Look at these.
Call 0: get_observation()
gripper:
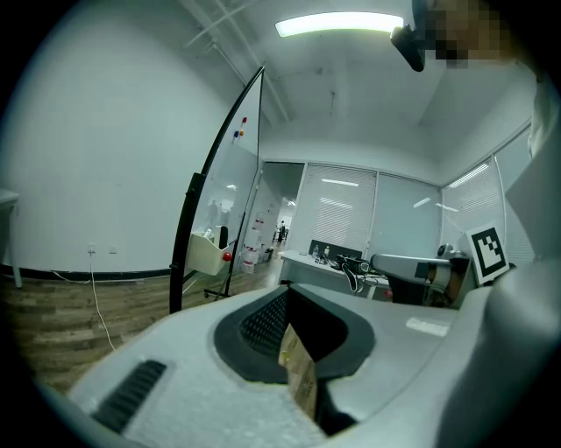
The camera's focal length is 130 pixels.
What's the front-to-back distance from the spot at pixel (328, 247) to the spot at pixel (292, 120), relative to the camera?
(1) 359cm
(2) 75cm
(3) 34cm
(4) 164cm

2

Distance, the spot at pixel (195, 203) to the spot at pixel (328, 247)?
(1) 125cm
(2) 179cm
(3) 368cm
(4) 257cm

2

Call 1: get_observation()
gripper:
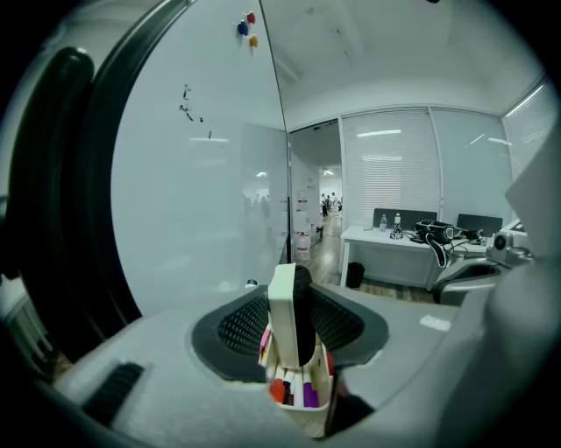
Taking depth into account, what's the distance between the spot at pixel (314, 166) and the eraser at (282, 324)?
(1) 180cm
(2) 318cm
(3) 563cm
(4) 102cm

2

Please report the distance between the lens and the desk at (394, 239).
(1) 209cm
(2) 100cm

2

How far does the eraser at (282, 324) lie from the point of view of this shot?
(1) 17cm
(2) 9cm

2

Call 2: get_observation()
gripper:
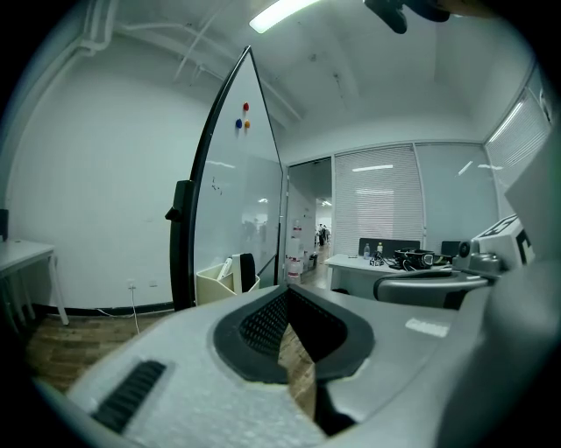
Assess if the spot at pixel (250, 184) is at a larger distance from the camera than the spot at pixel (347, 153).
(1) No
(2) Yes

1

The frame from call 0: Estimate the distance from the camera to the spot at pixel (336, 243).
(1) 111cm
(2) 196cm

2

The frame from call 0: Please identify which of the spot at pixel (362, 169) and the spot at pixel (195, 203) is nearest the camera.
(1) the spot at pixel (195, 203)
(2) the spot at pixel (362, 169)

1

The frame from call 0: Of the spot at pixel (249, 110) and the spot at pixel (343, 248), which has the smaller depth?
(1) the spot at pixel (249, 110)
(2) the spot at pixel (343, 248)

1

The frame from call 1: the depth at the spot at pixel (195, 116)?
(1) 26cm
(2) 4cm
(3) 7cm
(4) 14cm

3

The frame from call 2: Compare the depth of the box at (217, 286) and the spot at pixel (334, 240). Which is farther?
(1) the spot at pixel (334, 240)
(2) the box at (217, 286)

1

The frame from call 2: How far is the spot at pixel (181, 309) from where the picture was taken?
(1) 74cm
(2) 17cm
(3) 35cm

2

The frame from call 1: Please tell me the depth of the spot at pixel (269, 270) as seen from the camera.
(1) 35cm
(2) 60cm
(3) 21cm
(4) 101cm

1

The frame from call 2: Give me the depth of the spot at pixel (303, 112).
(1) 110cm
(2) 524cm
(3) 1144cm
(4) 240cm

4

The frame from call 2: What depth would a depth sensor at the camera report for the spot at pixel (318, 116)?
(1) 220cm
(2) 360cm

1

